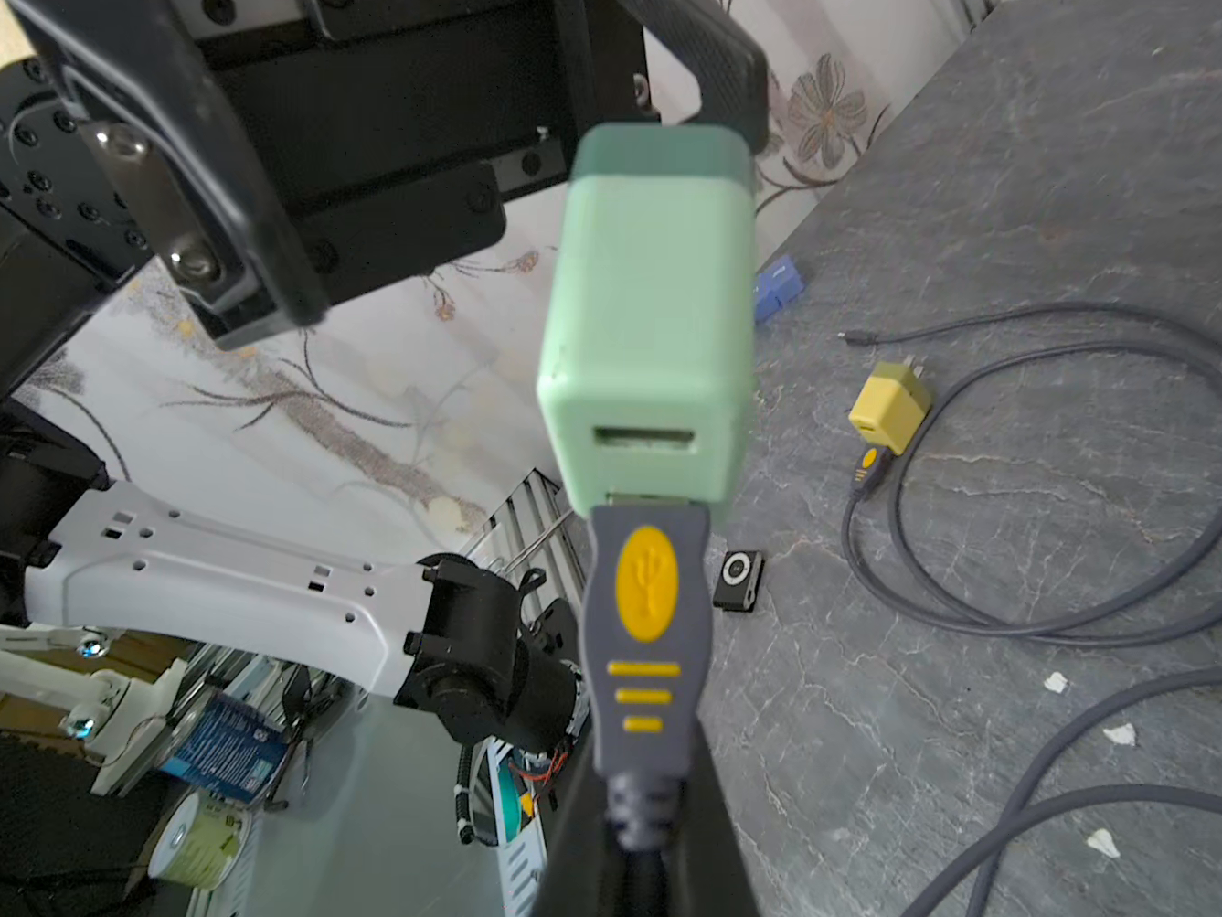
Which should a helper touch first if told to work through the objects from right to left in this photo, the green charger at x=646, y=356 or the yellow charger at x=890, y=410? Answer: The yellow charger
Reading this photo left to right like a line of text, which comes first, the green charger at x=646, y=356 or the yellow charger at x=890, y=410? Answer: The green charger
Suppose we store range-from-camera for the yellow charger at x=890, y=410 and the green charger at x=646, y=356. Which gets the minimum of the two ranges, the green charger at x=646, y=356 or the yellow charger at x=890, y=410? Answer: The green charger
